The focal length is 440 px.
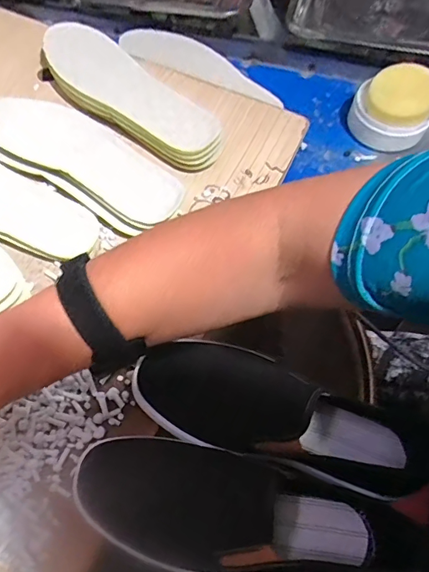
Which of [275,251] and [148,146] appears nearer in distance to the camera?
[275,251]

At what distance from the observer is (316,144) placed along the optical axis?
67.5 cm

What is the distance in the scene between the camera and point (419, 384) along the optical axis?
528mm

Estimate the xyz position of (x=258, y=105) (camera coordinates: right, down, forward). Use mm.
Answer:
(51, -220, 627)

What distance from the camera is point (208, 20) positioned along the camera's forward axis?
28.93 inches

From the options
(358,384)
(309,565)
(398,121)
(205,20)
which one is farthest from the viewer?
(205,20)

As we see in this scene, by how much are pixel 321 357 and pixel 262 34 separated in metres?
1.782

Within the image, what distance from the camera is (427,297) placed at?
22.6 centimetres

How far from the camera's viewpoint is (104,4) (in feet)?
2.523

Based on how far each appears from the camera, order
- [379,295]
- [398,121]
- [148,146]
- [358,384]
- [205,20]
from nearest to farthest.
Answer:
[379,295] → [358,384] → [148,146] → [398,121] → [205,20]

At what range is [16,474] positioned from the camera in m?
0.317

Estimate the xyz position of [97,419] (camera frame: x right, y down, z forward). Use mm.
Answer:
(-102, 117, 357)

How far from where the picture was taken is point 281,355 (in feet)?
1.669

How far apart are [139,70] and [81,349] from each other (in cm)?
43.3

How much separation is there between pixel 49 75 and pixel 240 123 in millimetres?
251

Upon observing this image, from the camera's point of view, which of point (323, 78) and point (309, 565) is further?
point (323, 78)

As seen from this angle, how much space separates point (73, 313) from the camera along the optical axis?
0.258 metres

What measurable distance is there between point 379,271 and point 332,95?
23.00 inches

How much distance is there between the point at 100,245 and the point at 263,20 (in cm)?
169.2

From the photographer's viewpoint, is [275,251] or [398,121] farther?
[398,121]

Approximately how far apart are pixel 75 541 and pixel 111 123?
459 millimetres

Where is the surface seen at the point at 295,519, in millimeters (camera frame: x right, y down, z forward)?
(67, 192, 335)

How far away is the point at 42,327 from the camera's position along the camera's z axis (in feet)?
0.831
